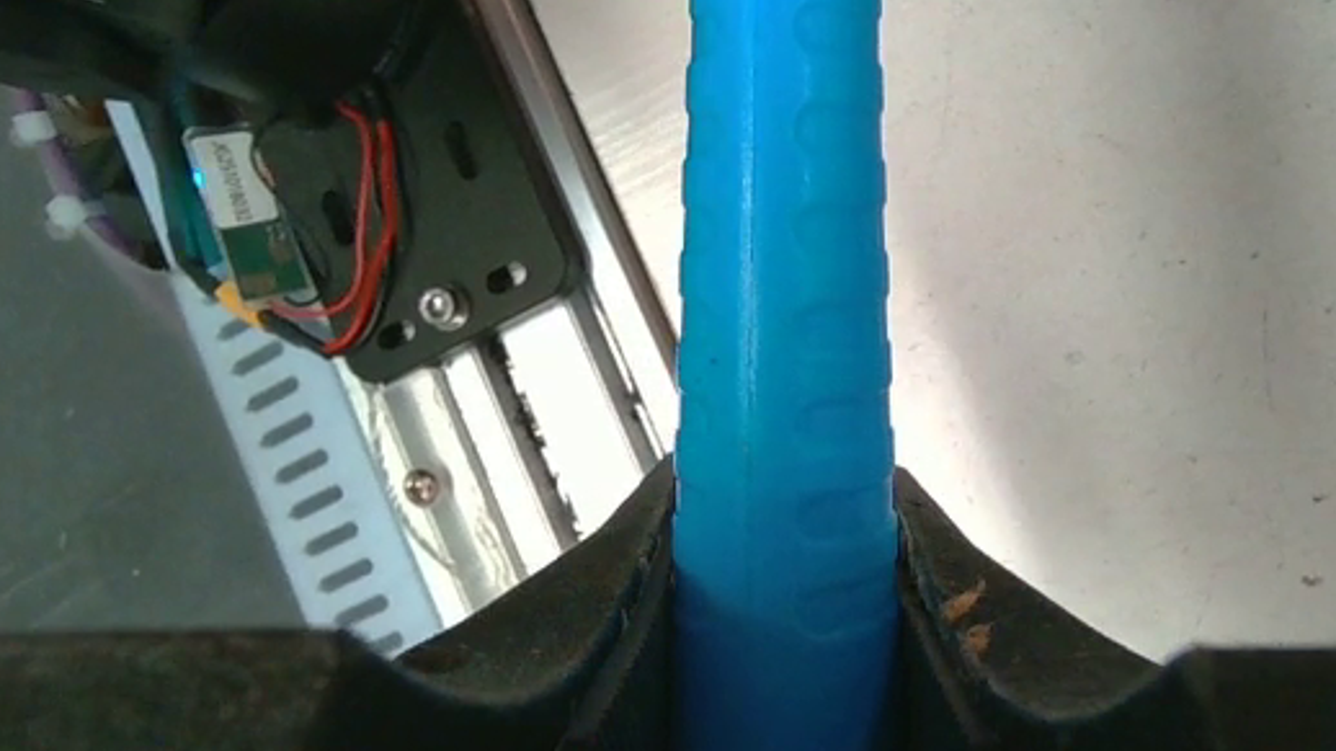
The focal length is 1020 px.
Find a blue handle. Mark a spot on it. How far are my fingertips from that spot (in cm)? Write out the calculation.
Where the fingertips would meet: at (791, 483), depth ≈ 14.9 cm
Blue handle: at (785, 527), depth ≈ 9.7 cm
Ahead = object depth - fingertip depth = 9.7 - 14.9 = -5.2 cm
Right of the fingertips ≈ 0.0 cm
Down from the fingertips ≈ -0.2 cm
Distance = √(ahead² + right² + down²) = √((-5.2)² + 0.0² + (-0.2)²) = 5.2 cm
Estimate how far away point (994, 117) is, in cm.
24.2
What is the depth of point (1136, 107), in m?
0.23
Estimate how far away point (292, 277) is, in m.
0.27
